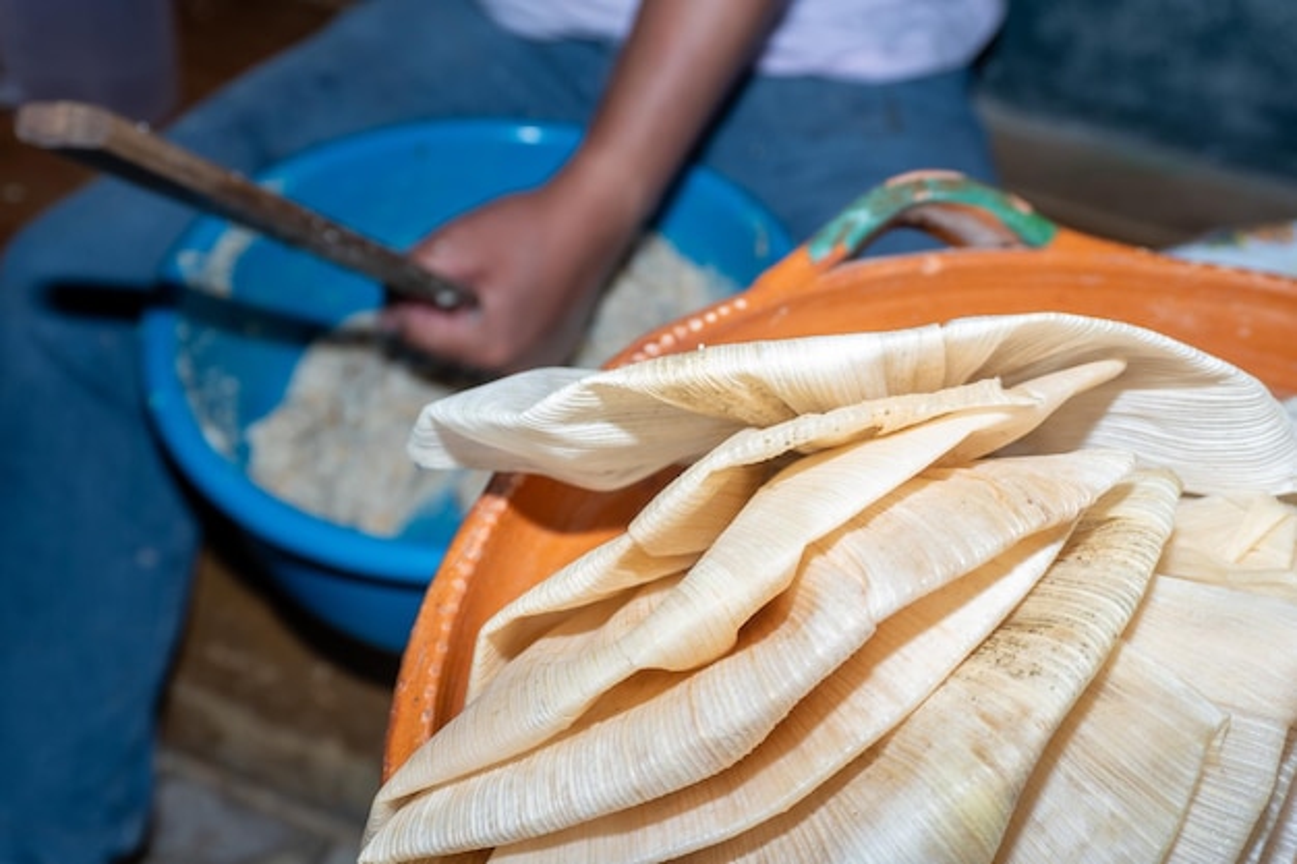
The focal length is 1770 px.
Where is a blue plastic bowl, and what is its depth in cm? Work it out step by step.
Location: (318, 295)
Endpoints: (193, 481), (579, 133)
Span in the image = √((579 - 193)² + (481 - 133)²) = 520 px
Real span ≈ 27.3 cm
Distance = focal length · real span / span in the image = 1770 · 27.3 / 520 = 92.9 cm
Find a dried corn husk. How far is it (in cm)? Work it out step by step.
Location: (751, 467)
Endpoints: (483, 628), (1105, 361)
Span in the image = √((1105 - 483)² + (628 - 361)²) = 677 px
Real span ≈ 20.4 cm
Distance = focal length · real span / span in the image = 1770 · 20.4 / 677 = 53.3 cm
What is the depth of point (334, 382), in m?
0.967
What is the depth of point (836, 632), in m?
0.505
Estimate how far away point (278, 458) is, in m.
0.920
